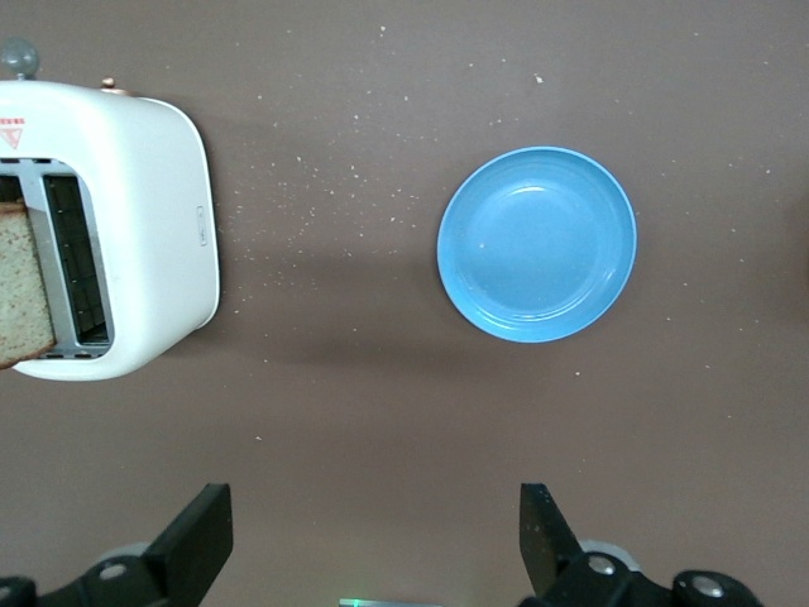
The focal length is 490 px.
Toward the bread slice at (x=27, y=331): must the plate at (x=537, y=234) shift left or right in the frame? left
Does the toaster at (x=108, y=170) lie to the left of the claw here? yes
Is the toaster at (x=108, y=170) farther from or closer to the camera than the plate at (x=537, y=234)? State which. closer
